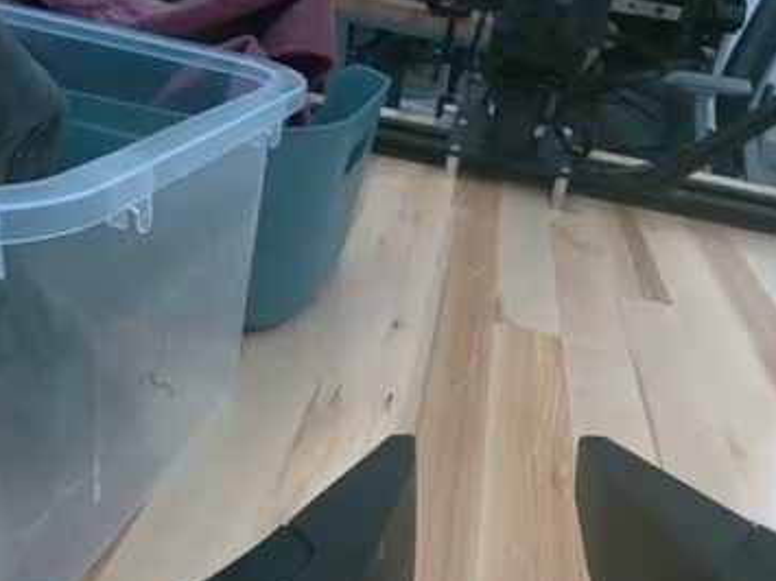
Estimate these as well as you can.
How close are the fingertips to the fabric @ (x=265, y=16), distance-wise?
[1] 29 cm [2] 19 cm
[1]
